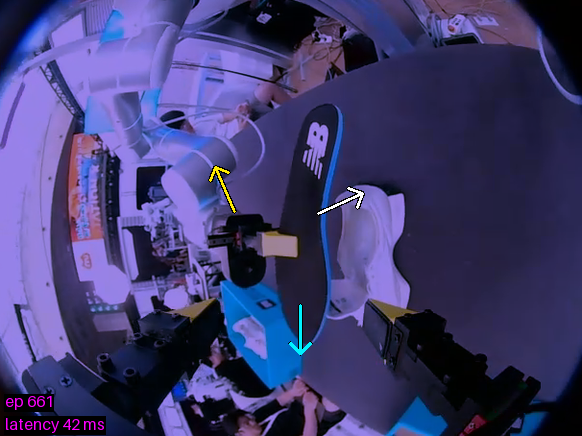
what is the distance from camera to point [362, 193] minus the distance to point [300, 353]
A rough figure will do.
around -0.29 m

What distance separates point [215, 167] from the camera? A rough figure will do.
around 0.37 m

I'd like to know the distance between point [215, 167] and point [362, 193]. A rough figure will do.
around 0.27 m

